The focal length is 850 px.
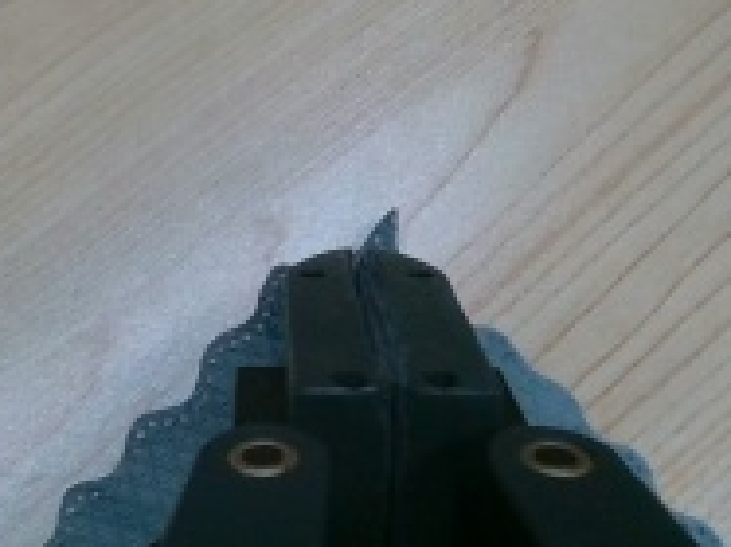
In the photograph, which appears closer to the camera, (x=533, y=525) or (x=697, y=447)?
(x=533, y=525)

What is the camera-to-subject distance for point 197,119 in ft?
0.481

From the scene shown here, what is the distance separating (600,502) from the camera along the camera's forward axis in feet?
0.229

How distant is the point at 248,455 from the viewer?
7.4cm

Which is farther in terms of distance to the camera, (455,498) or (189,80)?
(189,80)

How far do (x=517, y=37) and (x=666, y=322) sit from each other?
6.0 cm

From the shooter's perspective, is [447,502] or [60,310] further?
[60,310]

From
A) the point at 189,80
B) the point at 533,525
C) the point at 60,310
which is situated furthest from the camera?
the point at 189,80

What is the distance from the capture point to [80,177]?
5.45 inches

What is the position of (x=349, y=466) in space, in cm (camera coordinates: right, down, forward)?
(-0.2, 1.8, 8.0)

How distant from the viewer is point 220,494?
0.067 metres

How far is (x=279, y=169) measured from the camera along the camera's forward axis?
0.144 meters

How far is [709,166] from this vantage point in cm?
15.6

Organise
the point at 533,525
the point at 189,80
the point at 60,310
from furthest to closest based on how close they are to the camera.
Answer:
the point at 189,80 > the point at 60,310 > the point at 533,525

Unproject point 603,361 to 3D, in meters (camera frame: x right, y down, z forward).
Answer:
(0.037, 0.014, 0.137)

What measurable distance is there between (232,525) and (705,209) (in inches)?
4.56

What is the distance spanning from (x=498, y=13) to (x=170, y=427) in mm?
103

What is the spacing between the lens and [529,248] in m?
0.144

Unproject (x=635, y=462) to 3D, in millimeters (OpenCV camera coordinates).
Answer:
(39, 28, 129)

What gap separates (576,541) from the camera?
65mm

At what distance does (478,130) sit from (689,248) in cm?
4.0

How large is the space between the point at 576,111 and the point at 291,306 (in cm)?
8.5
